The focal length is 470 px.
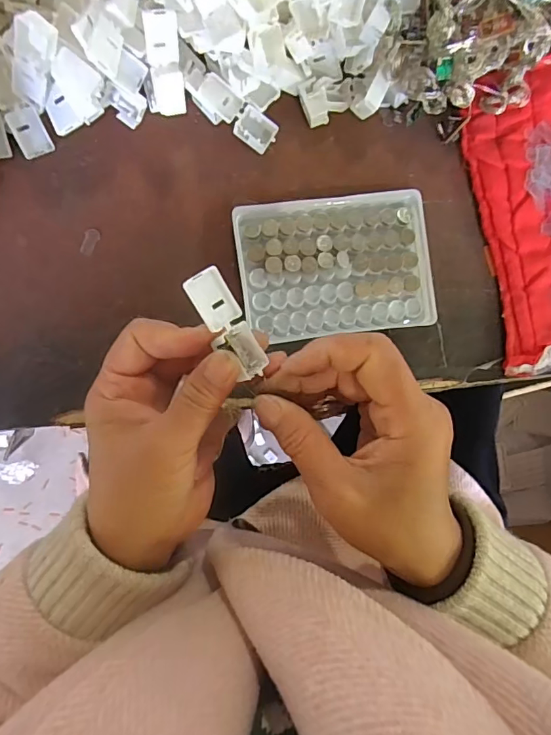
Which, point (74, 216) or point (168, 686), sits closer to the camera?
point (168, 686)

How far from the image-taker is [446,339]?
1.091 feet

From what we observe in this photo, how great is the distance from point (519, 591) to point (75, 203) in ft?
1.158

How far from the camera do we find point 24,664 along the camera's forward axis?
236 millimetres

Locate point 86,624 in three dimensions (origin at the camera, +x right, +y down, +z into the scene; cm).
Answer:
(-9.6, 13.1, 24.1)

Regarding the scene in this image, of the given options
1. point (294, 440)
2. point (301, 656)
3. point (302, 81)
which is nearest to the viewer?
point (301, 656)

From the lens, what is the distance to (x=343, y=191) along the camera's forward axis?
33.0 centimetres

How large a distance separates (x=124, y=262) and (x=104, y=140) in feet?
0.268

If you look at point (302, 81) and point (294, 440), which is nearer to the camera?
point (294, 440)

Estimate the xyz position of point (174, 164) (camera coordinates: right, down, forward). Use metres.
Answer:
(-0.069, -0.138, 0.323)

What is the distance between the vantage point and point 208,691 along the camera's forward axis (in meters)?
0.200

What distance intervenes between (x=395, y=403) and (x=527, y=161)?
0.772ft

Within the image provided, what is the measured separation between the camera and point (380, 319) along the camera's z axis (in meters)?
0.328

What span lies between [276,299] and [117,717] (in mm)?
237

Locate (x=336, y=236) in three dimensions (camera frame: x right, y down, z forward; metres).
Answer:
(0.042, -0.090, 0.324)

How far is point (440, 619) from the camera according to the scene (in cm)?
22.5

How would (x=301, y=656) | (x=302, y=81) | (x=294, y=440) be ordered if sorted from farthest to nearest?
1. (x=302, y=81)
2. (x=294, y=440)
3. (x=301, y=656)

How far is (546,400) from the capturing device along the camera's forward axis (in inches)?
38.63

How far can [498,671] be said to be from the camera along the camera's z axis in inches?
7.70

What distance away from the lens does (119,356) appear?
235 millimetres

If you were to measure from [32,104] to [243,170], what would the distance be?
0.450ft

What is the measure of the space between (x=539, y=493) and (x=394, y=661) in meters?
0.914
